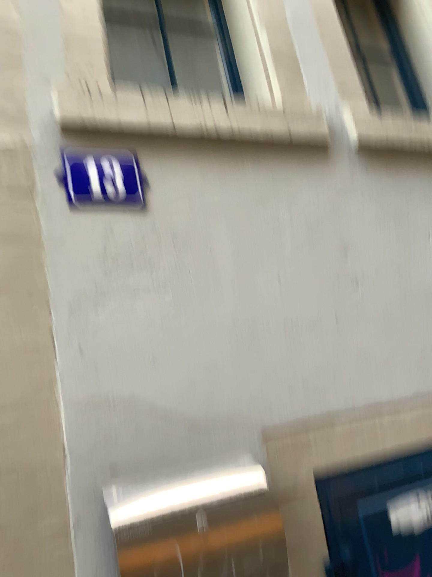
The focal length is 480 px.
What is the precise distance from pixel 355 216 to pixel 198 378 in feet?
2.56

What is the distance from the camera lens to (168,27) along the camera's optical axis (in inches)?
71.9

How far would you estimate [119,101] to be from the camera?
138 centimetres

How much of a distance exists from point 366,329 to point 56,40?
1.24 m

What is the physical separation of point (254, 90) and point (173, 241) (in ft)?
2.40

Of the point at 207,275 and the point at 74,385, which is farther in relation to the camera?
the point at 207,275

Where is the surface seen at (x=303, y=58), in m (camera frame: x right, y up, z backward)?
(0.31, 0.82, -1.75)

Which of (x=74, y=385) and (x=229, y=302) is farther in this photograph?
(x=229, y=302)

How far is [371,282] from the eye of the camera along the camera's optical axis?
1.54m

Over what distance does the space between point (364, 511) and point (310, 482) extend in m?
0.18

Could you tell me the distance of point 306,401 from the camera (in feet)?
4.36

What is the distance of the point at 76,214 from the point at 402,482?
1162mm

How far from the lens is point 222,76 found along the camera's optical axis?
1.87m

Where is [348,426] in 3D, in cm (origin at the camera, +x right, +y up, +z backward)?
(37, -39, -136)

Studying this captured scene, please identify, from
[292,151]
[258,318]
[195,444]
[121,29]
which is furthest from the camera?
[121,29]

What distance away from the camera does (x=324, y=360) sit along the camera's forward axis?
1387 mm

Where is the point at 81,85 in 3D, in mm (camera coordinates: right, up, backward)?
(-382, 565, -1357)

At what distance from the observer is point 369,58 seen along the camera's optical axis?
7.36ft

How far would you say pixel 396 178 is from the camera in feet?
5.67

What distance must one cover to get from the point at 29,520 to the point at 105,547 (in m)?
0.17

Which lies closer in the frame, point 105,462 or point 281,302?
point 105,462

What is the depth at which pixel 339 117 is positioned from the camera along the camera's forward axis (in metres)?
1.71

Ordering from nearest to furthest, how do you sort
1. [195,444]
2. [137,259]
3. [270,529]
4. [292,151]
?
[270,529], [195,444], [137,259], [292,151]
